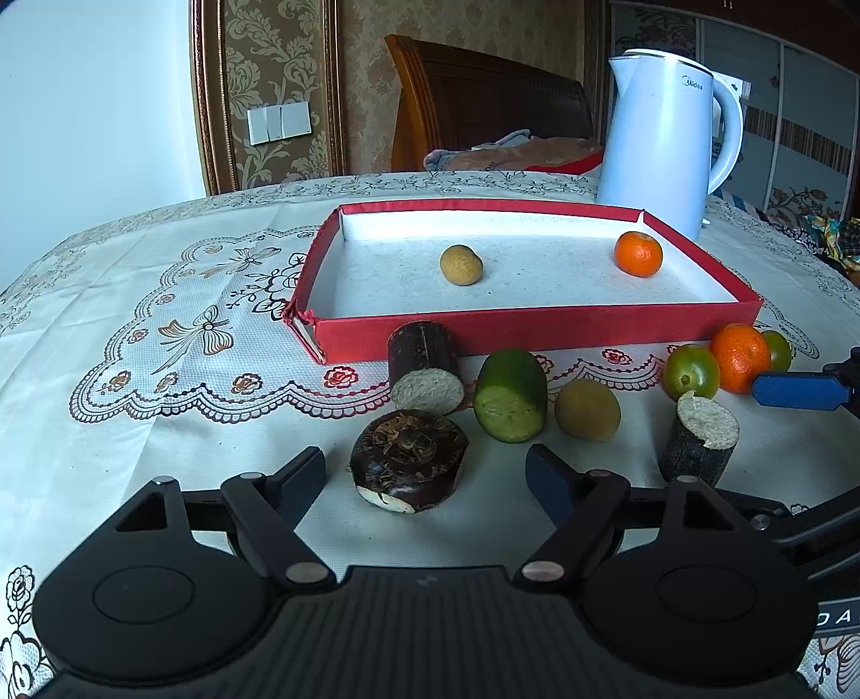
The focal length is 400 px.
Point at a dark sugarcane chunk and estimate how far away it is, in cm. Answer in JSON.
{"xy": [422, 360], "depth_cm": 17.0}
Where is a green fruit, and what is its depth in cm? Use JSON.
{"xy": [691, 367], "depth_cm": 17.5}
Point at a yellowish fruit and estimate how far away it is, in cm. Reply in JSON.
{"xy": [586, 406], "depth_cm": 16.2}
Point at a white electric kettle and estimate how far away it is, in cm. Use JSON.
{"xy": [655, 168], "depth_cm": 36.9}
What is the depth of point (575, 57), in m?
1.949
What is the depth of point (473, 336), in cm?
20.6
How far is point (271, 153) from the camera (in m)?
0.828
